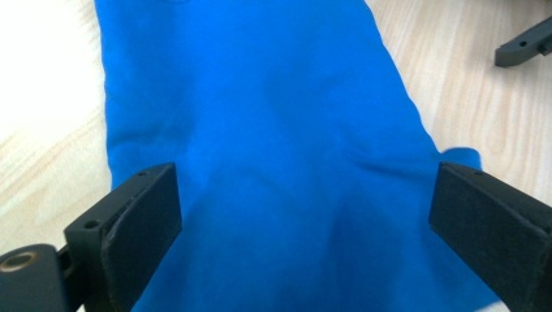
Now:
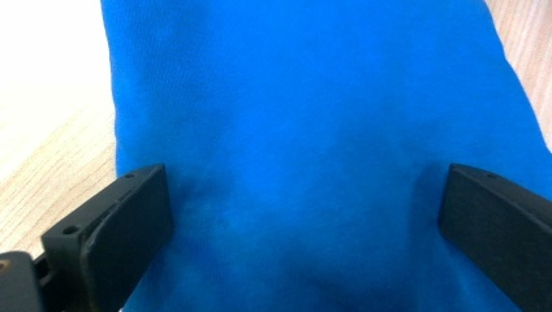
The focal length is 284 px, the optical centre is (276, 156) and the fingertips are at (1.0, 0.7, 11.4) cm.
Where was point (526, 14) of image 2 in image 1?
[406, 15]
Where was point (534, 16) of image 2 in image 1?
[411, 17]
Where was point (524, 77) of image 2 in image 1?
[400, 61]
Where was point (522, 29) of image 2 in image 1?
[402, 27]
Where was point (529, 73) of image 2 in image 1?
[404, 58]
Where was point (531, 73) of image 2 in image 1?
[406, 57]
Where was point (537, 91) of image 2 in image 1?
[409, 70]
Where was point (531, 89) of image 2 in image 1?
[405, 69]
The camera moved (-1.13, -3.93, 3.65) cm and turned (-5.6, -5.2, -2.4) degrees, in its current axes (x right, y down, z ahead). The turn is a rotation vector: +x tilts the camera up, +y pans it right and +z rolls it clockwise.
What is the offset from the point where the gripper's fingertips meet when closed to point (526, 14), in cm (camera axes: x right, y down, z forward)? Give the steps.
Same point in image 1: (406, 15)
Lens distortion: small
Without the rotation = (406, 15) rotated by (5.6, 5.2, 2.4) degrees = (454, -23)
Disparity in x = 454 − 526 = -72 px
Pixels from centre = 454 − 276 = 178 px
Depth = (focal length × move right − pixels from centre × move ahead) ÷ disparity = (284 × (-1.13) − 178 × 3.65) ÷ (-72) = (-320.92 − 649.7) ÷ (-72) = -970.62 ÷ (-72) = 13.5 cm
Right of the camera = (x − centre x) × depth ÷ focal length = (526 − 276) × 13.5 ÷ 284 = 11.9 cm
Down from the camera = (y − centre y) × depth ÷ focal length = (14 − 156) × 13.5 ÷ 284 = -6.8 cm
Offset = (right, down, depth) − fingertips = (11.9, -6.8, 13.5) − (1.0, 0.7, 11.4) = (10.9, -7.5, 2.1) cm
If I closed now, would that point be between the fingertips? no
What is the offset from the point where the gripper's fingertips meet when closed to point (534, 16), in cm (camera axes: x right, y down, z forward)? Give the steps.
Same point in image 1: (411, 17)
Lens distortion: small
Without the rotation = (411, 17) rotated by (5.6, 5.2, 2.4) degrees = (460, -21)
Disparity in x = 460 − 534 = -74 px
Pixels from centre = 460 − 276 = 184 px
Depth = (focal length × move right − pixels from centre × move ahead) ÷ disparity = (284 × (-1.13) − 184 × 3.65) ÷ (-74) = (-320.92 − 671.6) ÷ (-74) = -992.52 ÷ (-74) = 13.4 cm
Right of the camera ≈ 12.3 cm
Down from the camera ≈ -6.7 cm
Offset = (right, down, depth) − fingertips = (12.3, -6.7, 13.4) − (1.0, 0.7, 11.4) = (11.3, -7.4, 2.0) cm
If I closed now, would that point be between the fingertips? no
